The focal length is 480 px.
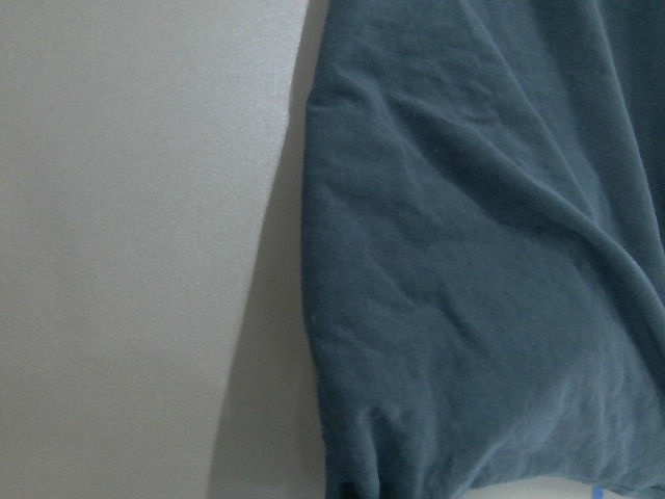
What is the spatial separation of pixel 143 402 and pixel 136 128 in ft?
0.280

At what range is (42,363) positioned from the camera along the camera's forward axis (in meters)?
0.133

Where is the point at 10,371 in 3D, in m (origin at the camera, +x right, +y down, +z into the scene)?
(-0.086, 0.032, 0.129)

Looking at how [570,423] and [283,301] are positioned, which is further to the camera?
[570,423]

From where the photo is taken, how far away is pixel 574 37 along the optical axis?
255mm

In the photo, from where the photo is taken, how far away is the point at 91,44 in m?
0.149

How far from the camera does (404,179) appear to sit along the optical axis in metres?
0.201

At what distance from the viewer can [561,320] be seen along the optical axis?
22.5cm

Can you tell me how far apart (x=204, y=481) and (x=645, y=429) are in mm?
231

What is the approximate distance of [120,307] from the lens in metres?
0.145

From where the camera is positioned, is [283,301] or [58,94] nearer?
[58,94]

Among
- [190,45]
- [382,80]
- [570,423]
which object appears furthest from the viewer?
[570,423]

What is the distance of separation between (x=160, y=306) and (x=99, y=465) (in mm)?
48

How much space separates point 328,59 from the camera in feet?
0.628

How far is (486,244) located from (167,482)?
15.8 centimetres

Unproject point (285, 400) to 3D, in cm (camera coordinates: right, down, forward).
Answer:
(-1.7, 5.2, 17.0)

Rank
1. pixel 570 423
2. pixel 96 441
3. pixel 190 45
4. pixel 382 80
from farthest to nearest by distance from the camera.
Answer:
pixel 570 423 → pixel 382 80 → pixel 190 45 → pixel 96 441

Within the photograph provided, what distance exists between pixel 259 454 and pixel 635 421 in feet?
0.667

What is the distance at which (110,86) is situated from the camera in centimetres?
15.0

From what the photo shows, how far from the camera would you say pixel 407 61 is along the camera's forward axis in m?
0.208

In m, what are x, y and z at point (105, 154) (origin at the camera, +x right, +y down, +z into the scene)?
(-0.069, -0.030, 0.147)

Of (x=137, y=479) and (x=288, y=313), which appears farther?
(x=288, y=313)

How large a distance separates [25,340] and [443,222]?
157 mm
